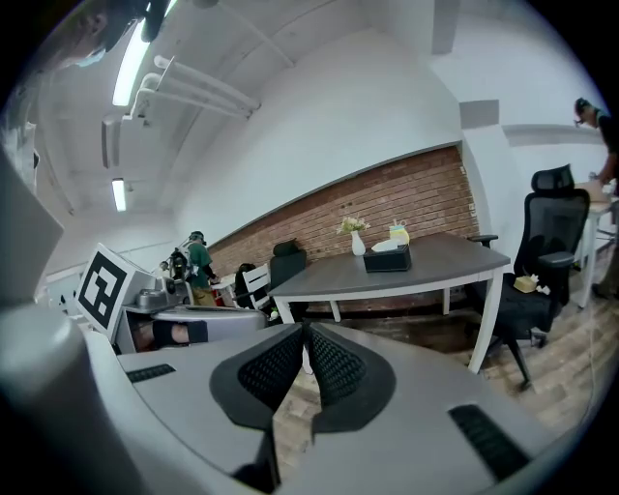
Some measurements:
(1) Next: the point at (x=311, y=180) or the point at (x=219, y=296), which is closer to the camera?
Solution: The point at (x=311, y=180).
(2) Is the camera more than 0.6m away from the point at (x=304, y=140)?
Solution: Yes.
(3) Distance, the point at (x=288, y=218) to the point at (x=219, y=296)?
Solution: 1.68m.
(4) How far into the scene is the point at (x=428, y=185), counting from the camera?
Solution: 0.94m.
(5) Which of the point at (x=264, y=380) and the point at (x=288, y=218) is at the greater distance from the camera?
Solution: The point at (x=288, y=218).
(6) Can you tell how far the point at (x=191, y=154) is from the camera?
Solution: 1.85m.
